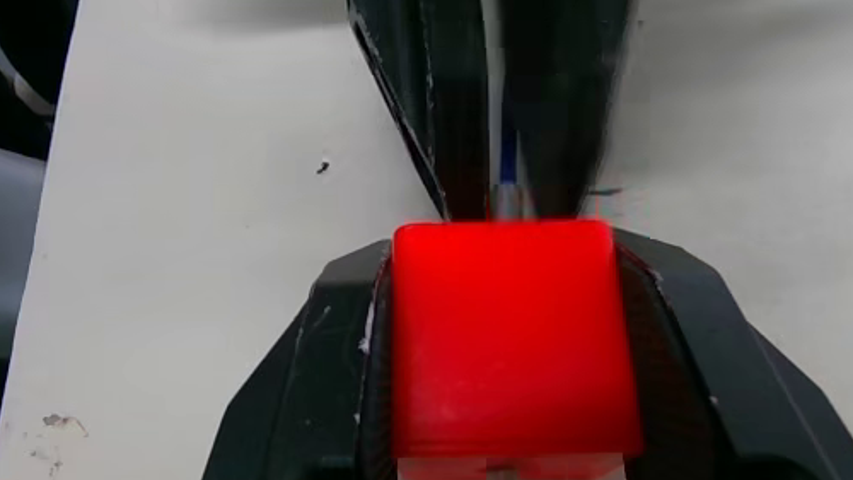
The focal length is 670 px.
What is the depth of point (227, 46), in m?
0.140
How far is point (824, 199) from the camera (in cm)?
11.6
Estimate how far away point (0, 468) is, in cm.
10.2
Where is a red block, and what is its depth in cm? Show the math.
Position in the image: (512, 369)
Endpoints: (393, 351), (627, 347)
Apparent size = √((627 - 393)² + (351 - 347)²) = 234 px
Actual size ≈ 2.7 cm
Distance = focal length · actual size / apparent size = 670 · 2.7 / 234 = 7.7 cm
